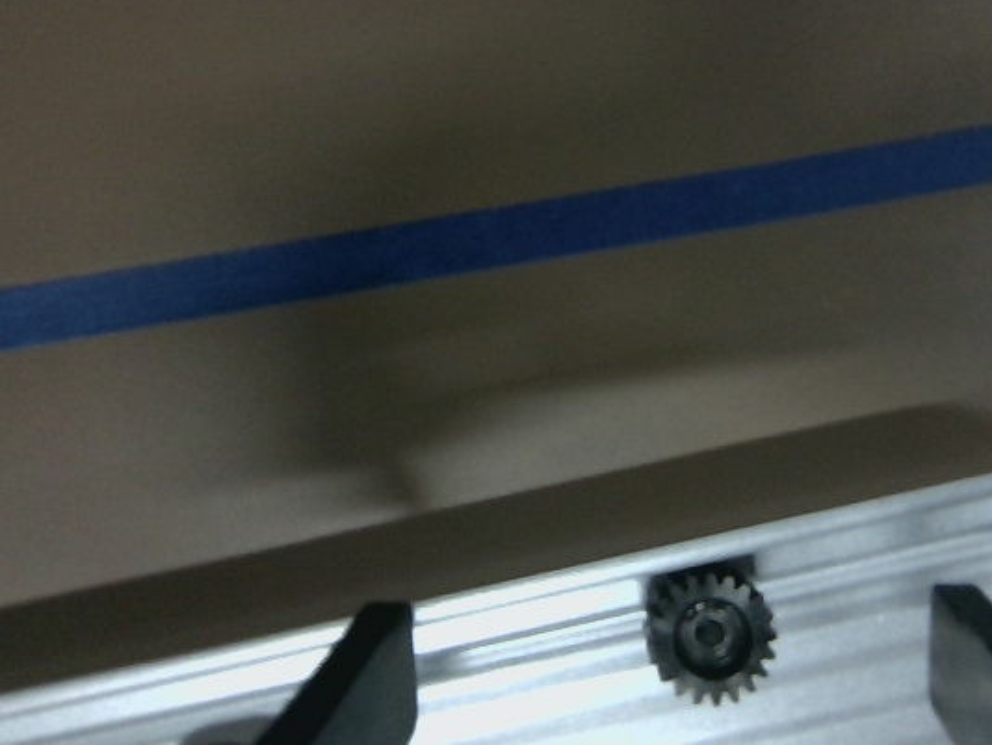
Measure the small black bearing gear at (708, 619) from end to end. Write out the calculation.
Actual span ≈ 2.1 cm
Edge pixels: (702, 571), (720, 700)
Span in pixels = √((720 − 702)² + (700 − 571)²) = 130 px
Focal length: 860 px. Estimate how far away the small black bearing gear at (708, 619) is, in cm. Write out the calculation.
Depth = focal length × actual span / span in pixels = 860 × 2.1 / 130 = 13.9 cm
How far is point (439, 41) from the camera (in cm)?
14.1
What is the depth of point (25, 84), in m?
0.137
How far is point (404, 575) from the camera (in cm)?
15.2
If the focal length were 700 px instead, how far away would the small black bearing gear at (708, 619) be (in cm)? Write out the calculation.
Depth = focal length × actual span / span in pixels = 700 × 2.1 / 130 = 11.3 cm
